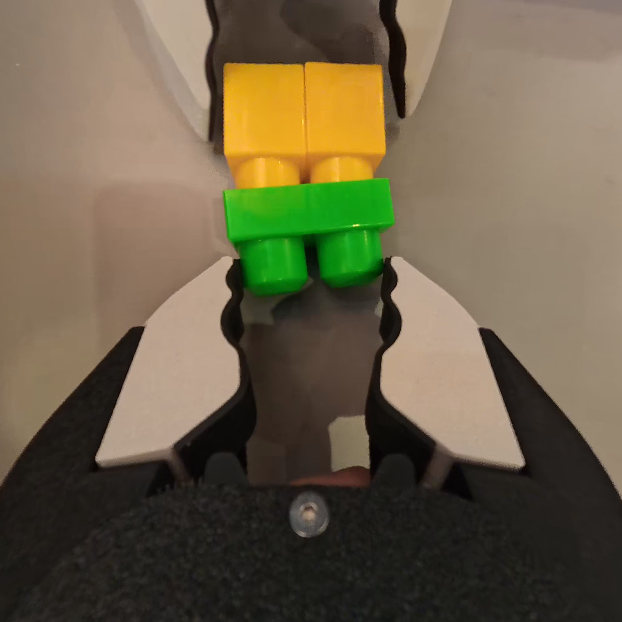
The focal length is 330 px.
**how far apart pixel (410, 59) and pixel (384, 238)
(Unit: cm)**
about 7.3 cm

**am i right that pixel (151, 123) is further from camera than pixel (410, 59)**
yep

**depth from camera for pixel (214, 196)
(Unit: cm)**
about 15.1 cm

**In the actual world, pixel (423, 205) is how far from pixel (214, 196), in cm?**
about 10.1 cm

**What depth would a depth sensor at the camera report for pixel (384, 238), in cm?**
about 15.5 cm

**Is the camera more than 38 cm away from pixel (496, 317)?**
nope

